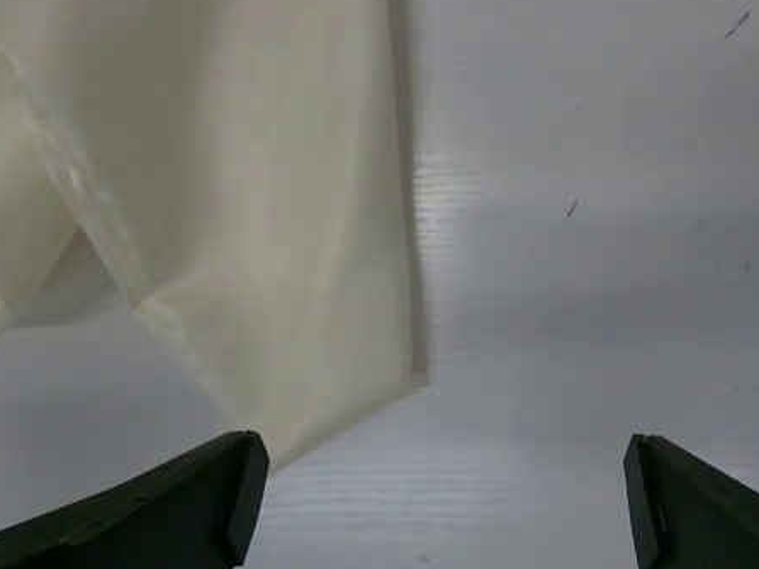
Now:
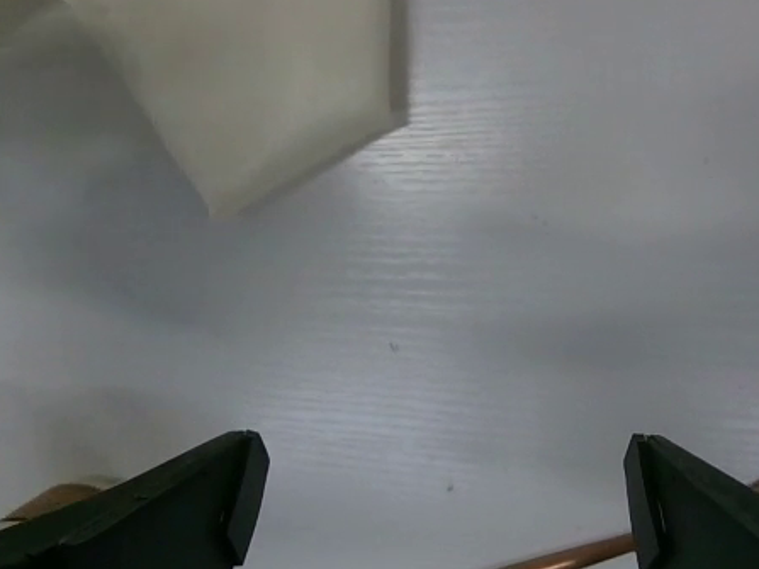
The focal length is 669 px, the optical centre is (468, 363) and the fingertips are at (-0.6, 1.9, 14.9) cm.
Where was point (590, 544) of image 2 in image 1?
out of view
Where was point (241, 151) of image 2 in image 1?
[288, 416]
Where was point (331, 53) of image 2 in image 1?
[363, 341]
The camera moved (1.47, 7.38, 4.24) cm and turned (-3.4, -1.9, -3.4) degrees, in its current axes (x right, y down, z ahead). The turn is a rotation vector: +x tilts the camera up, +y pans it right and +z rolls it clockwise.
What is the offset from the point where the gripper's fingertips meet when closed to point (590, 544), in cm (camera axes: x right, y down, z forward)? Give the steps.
Same point in image 1: out of view, so can't triangulate
Depth by eye ≈ 26.5 cm
Right of the camera = (x - centre x) * depth / focal length = (590 - 468) * 26.5 / 669 = 4.8 cm
Down from the camera = (y - centre y) * depth / focal length = (544 - 363) * 26.5 / 669 = 7.2 cm
From the fingertips = (right, down, depth) - fingertips = (4.8, 7.2, 26.5) - (-0.6, 1.9, 14.9) = (5.4, 5.3, 11.6) cm
Between the fingers? no
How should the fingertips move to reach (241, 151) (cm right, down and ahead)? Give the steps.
Same point in image 1: (288, 416)
Lens distortion: small
With the camera's turn undone = (288, 416) rotated by (3.4, 1.9, 3.4) degrees = (310, 366)
Parallax in y = 366 - 151 = 215 px
Pixels from centre = 366 - 363 = 3 px
Depth = (focal length * move down - pixels from centre * move ahead) / parallax = (669 * 7.38 - 3 * 4.24) / 215 = (4937.22 - 12.72) / 215 = 4924.5 / 215 = 22.9 cm
Right of the camera = (x - centre x) * depth / focal length = (241 - 468) * 22.9 / 669 = -7.8 cm
Down from the camera = (y - centre y) * depth / focal length = (151 - 363) * 22.9 / 669 = -7.3 cm
From the fingertips = (right, down, depth) - fingertips = (-7.8, -7.3, 22.9) - (-0.6, 1.9, 14.9) = (-7.2, -9.2, 8.0) cm
Between the fingers? no
